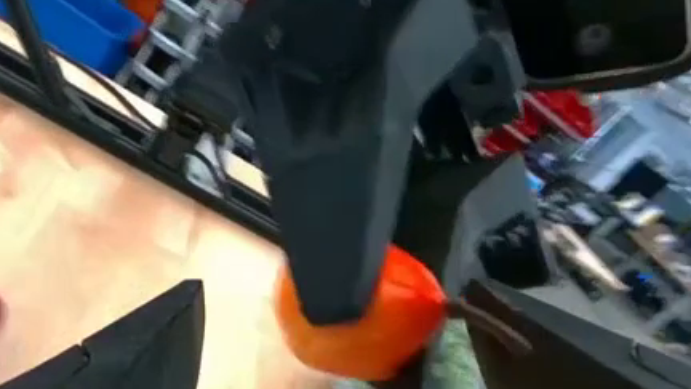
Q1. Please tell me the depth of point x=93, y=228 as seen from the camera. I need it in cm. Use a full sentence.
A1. The image puts point x=93, y=228 at a depth of 48 cm.

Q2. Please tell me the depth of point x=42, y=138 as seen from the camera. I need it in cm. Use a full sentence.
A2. The image puts point x=42, y=138 at a depth of 53 cm.

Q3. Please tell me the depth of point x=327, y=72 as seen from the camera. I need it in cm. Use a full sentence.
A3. The image puts point x=327, y=72 at a depth of 13 cm.

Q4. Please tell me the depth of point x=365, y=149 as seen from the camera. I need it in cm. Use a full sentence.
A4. The image puts point x=365, y=149 at a depth of 10 cm.

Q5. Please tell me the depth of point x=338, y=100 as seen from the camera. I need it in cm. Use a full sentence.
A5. The image puts point x=338, y=100 at a depth of 12 cm.

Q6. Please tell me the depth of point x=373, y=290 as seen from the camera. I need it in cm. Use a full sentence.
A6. The image puts point x=373, y=290 at a depth of 9 cm.

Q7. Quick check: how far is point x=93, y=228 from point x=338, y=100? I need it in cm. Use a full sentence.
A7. Measured point to point, point x=93, y=228 and point x=338, y=100 are 44 cm apart.

